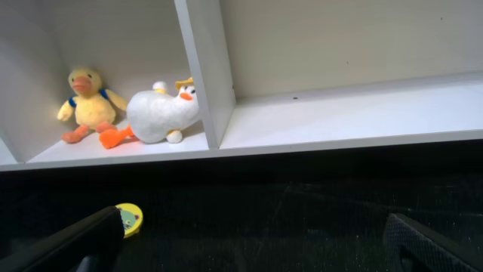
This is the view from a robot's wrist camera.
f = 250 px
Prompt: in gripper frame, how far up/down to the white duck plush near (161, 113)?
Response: Move 2.3 inches down.

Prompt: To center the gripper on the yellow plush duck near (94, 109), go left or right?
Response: Should be left.

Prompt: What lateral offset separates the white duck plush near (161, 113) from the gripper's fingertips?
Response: 4.5 inches left, roughly.

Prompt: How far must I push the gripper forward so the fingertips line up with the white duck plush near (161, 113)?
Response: 9.6 inches more.

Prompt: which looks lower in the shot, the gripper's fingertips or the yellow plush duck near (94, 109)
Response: In the shot, the gripper's fingertips appear lower than the yellow plush duck near (94, 109).

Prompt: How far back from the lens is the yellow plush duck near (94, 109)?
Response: 16.8 inches from the camera.

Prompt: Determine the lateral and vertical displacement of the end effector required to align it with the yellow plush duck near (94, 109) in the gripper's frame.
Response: You'd move 10.2 inches left and 3.3 inches down.

